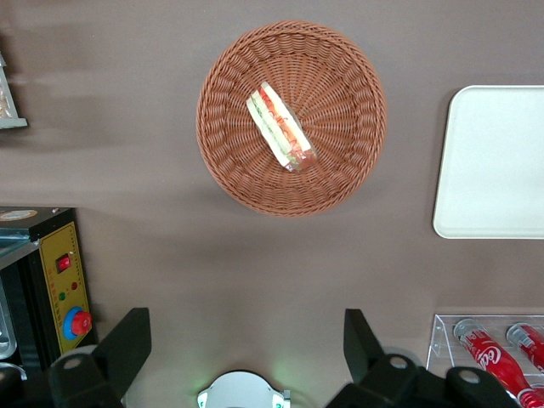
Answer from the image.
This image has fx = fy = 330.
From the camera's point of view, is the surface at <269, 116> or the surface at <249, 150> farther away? The surface at <249, 150>
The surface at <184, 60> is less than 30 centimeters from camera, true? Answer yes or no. No
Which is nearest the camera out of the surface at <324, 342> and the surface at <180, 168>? The surface at <180, 168>
